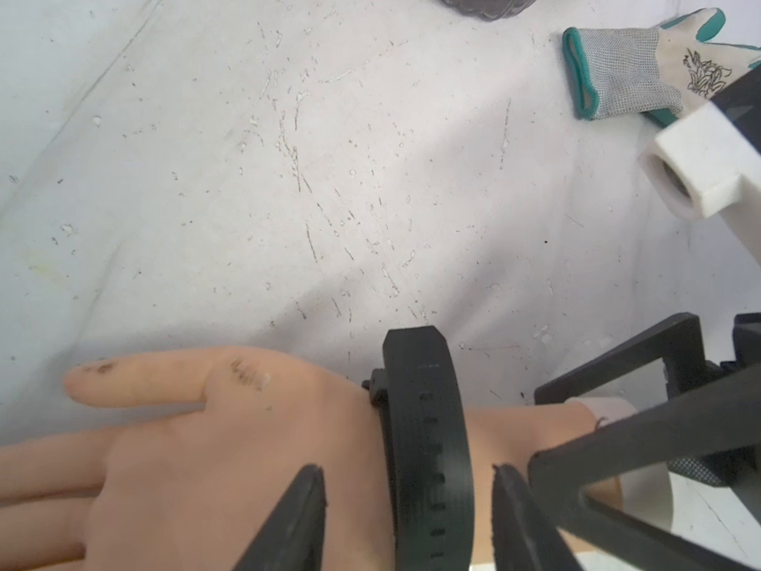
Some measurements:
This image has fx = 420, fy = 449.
**Question:** Depth of the black rubber watch from the viewer? Tell me briefly.
**Answer:** It's roughly 13.0 cm from the lens.

